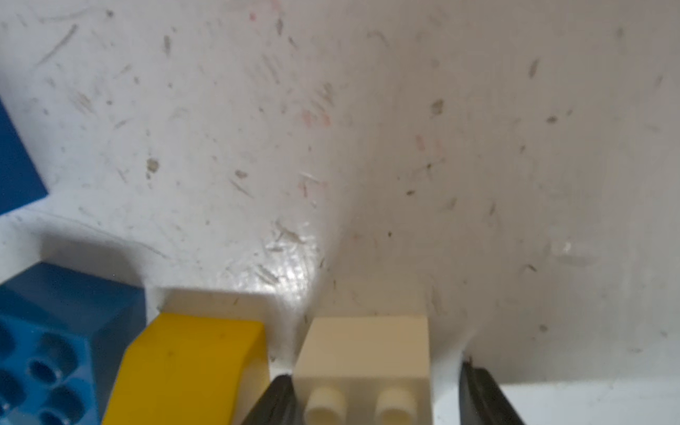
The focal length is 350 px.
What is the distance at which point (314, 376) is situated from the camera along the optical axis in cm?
8.0

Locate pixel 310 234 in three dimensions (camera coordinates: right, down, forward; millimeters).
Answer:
(-7, 5, 93)

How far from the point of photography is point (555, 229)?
81mm

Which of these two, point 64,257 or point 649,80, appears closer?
point 649,80

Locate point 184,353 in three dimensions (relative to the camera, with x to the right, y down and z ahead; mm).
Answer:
(-40, 34, 98)

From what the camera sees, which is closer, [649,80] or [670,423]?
[649,80]

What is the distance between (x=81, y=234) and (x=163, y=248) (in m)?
0.023

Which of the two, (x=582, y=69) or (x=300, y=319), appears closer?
(x=582, y=69)

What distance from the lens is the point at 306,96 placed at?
0.262 feet

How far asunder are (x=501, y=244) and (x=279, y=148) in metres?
0.059

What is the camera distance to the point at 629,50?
0.065 meters

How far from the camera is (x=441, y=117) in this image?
3.01 inches

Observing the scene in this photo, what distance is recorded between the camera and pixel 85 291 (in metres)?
0.103

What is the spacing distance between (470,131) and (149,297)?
9.8cm

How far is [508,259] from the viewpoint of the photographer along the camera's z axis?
8.6 centimetres

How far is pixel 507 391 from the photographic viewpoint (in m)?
0.101

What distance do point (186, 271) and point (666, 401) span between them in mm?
140

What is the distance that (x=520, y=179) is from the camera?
0.257ft

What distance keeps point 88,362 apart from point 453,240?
9.3cm

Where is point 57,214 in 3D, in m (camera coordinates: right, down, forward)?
(-0.074, 0.000, 0.102)

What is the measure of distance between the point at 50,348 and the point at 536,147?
121 millimetres
